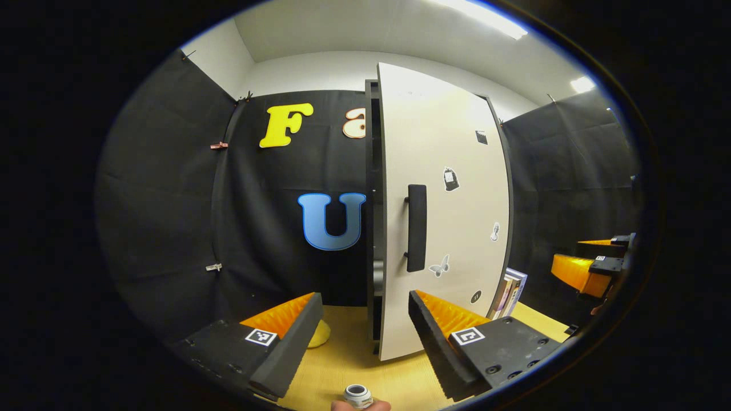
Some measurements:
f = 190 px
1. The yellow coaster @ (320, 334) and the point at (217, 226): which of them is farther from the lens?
the point at (217, 226)
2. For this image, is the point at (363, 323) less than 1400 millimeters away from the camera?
yes
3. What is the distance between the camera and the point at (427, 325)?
86 millimeters
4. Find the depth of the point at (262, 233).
788 millimeters
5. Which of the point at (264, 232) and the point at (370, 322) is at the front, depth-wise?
the point at (370, 322)
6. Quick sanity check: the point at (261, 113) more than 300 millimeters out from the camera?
yes
